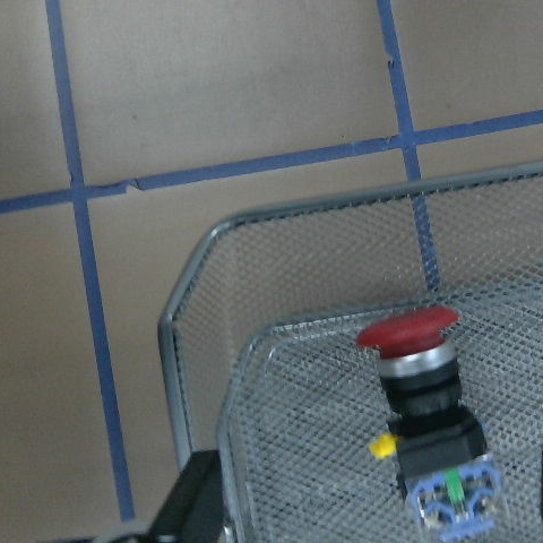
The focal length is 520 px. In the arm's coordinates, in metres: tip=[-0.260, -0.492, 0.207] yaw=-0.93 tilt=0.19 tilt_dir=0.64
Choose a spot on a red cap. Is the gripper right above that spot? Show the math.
Red cap: pixel (411, 333)
Where the gripper would land: (359, 387)
Offset right in the image: about 0.019 m
Offset up in the image: about 0.038 m
Image right, in the arm's axes = (cos(yaw), sin(yaw)) = (cos(-0.93), sin(-0.93)) = (0.598, -0.802)
Image up, in the arm's axes = (-sin(yaw), cos(yaw)) = (0.802, 0.598)
Move = offset right * image right + offset up * image up = 0.019 * (0.598, -0.802) + 0.038 * (0.802, 0.598) = (0.042, 0.007) m
Target = tip + move = (-0.260, -0.492) + (0.042, 0.007) = (-0.218, -0.485) m
Distance to move = sqrt(0.042^2 + 0.007^2) = 0.043 m
Lined up (within 0.02 m)? 0.043 >= 0.02, so no
